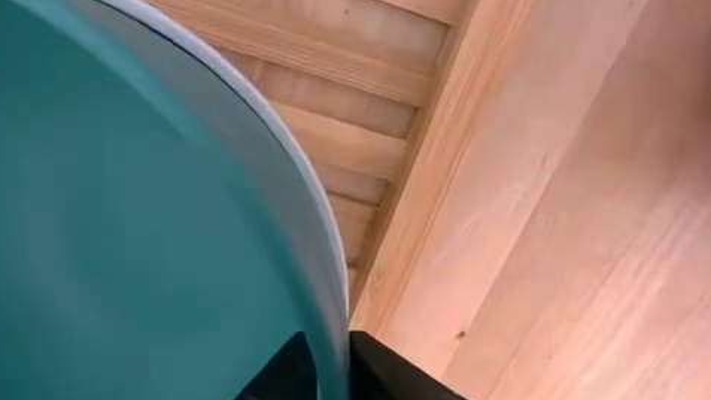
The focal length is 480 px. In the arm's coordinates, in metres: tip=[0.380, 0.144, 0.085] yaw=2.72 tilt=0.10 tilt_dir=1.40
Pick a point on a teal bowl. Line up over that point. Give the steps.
Teal bowl: pixel (42, 287)
Going straight down, the gripper lands at: (317, 223)
Gap right in the image: about -0.087 m
Gap up in the image: about -0.003 m
Image right, in the arm's axes = (cos(yaw), sin(yaw)) = (cos(2.72), sin(2.72)) = (-0.912, 0.409)
Image up, in the arm's axes = (-sin(yaw), cos(yaw)) = (-0.409, -0.912)
Move = gap right * image right + gap up * image up = -0.087 * (-0.912, 0.409) + (-0.003) * (-0.409, -0.912) = (0.081, -0.033) m
Target = tip + move = (0.380, 0.144) + (0.081, -0.033) = (0.461, 0.111) m
Length of the move = sqrt(0.081^2 + (-0.033)^2) = 0.087 m
Lined up before moving (within 0.02 m)? 0.087 >= 0.02, so no
